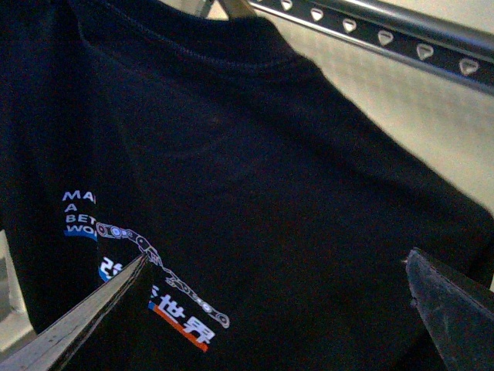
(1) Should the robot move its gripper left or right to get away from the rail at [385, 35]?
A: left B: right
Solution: A
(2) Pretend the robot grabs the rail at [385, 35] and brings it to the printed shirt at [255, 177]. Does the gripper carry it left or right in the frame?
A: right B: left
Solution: B
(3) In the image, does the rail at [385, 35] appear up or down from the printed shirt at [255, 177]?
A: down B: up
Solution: B
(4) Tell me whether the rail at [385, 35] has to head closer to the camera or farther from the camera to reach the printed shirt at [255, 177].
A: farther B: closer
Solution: B
